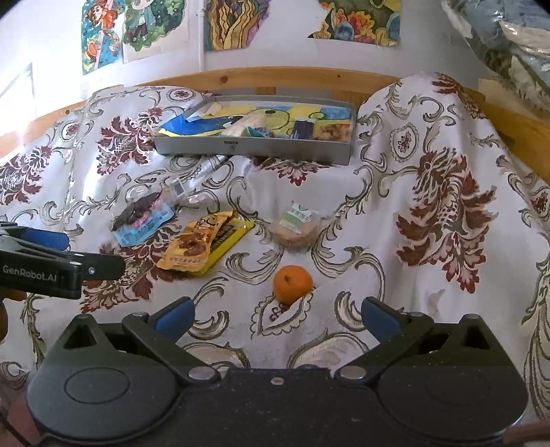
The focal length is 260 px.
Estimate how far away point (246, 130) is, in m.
0.405
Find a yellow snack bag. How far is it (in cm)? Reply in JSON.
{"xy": [203, 242], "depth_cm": 27.4}
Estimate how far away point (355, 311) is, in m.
0.188
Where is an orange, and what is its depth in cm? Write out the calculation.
Pixel: (292, 283)
Opposite edges: (273, 295), (307, 271)
Size in the image = √((307 - 273)² + (295 - 271)²) = 42 px
Physical size ≈ 3.6 cm
Depth = focal length × physical size / size in the image = 260 × 3.6 / 42 = 22.3 cm
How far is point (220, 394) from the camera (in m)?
0.048
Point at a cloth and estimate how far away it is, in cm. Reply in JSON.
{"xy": [447, 206], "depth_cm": 19.7}
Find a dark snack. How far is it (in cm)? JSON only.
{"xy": [141, 218], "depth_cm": 32.3}
